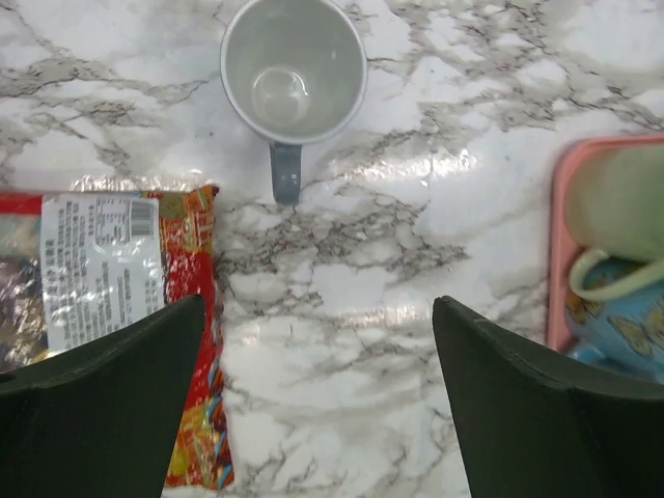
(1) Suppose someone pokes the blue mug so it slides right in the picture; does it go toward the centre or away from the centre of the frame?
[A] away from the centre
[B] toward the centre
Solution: [A]
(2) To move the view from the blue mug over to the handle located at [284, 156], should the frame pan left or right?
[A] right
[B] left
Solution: [B]
